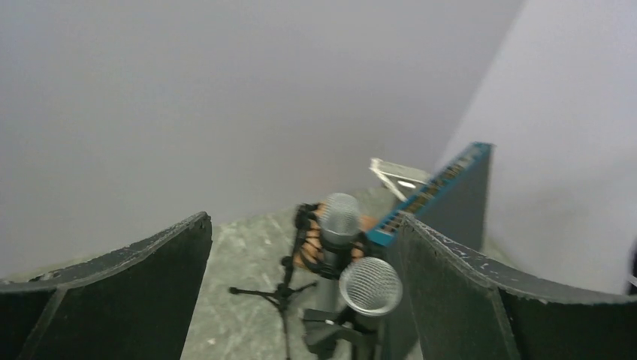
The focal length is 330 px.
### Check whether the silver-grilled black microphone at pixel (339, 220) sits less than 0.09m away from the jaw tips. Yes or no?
no

